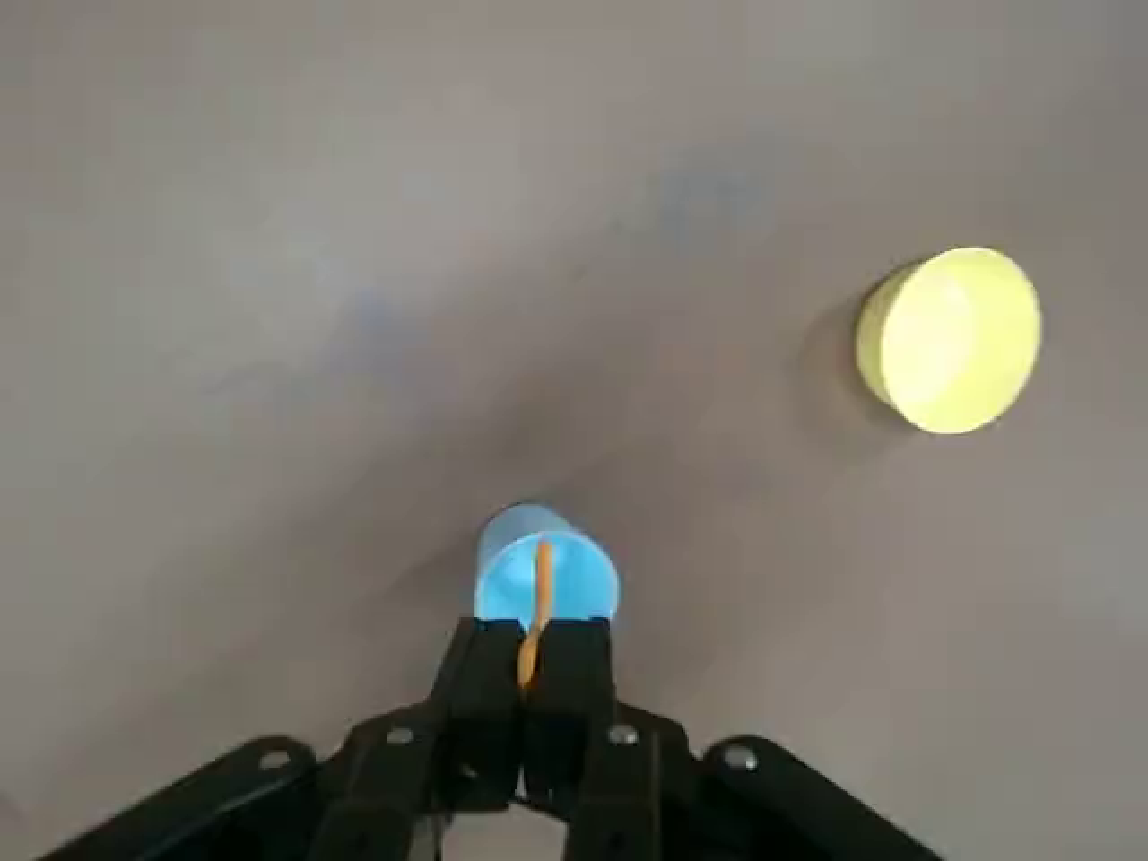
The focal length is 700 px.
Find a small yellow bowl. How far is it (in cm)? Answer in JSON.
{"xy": [951, 327], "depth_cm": 48.4}
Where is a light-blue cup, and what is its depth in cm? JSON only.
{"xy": [508, 542], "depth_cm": 37.6}
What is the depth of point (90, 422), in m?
0.374
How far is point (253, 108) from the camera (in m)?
0.363
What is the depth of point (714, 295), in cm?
44.3
